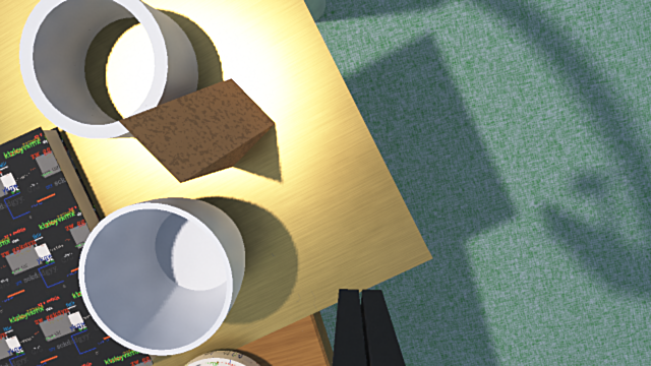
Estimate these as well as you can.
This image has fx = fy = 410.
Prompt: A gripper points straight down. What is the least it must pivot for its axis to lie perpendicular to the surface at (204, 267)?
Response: 0 degrees

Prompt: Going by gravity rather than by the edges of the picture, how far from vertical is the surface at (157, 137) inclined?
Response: 27 degrees

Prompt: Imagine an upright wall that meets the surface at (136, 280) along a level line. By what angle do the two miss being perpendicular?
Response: 77 degrees

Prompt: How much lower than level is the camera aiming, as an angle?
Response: 81 degrees

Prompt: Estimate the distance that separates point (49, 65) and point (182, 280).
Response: 170 mm

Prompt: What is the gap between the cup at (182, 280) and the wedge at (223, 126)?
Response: 20 mm

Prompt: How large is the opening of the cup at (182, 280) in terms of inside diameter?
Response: 86 mm

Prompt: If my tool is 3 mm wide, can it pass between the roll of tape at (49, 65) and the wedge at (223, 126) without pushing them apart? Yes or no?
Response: yes

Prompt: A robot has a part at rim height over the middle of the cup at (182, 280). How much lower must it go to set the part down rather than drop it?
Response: 64 mm

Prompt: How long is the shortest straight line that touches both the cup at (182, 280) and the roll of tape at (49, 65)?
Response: 43 mm

